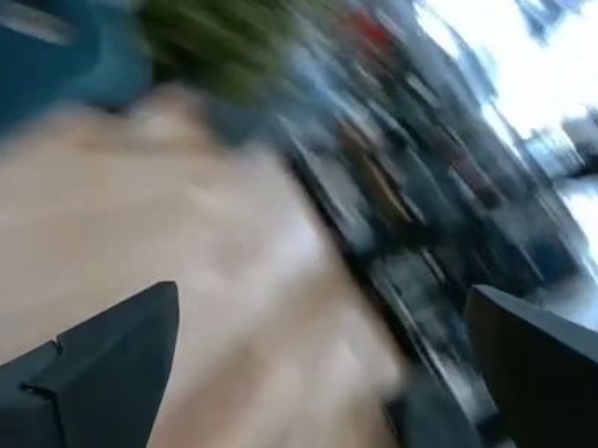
<question>From the camera, how far is the spot at pixel (533,315)? Use a full sentence.</question>
<answer>Along the camera's viewing axis, the spot at pixel (533,315) is 0.086 m out.</answer>
<question>Which one is closer to the lens, the spot at pixel (67,51) or the spot at pixel (234,310), in this image? Use a full sentence.</question>
<answer>Looking at the spot at pixel (67,51) and the spot at pixel (234,310), what sits nearer the lens is the spot at pixel (67,51).</answer>
<question>Please estimate how far the spot at pixel (234,310) lies from the spot at pixel (59,256). Use a full sentence.</question>
<answer>In the real scene, the spot at pixel (234,310) and the spot at pixel (59,256) are separated by 0.187 m, point to point.</answer>
<question>how far apart the spot at pixel (67,51) and the spot at pixel (533,315)
Use a full sentence.</question>
<answer>The spot at pixel (533,315) lies at a distance from the spot at pixel (67,51) of about 0.225 m.</answer>
<question>between the spot at pixel (200,195) and the spot at pixel (163,299) which is further from camera
Use a full sentence.</question>
<answer>Measured from the camera, the farther of the spot at pixel (200,195) and the spot at pixel (163,299) is the spot at pixel (200,195).</answer>
<question>Tell me if the spot at pixel (59,256) is farther away than the spot at pixel (294,354).</question>
<answer>No</answer>
<question>How much distance lies between the spot at pixel (294,354) and the spot at pixel (200,195), point to point? Use a full sentence.</question>
<answer>The spot at pixel (200,195) lies at a distance from the spot at pixel (294,354) of about 0.198 m.</answer>
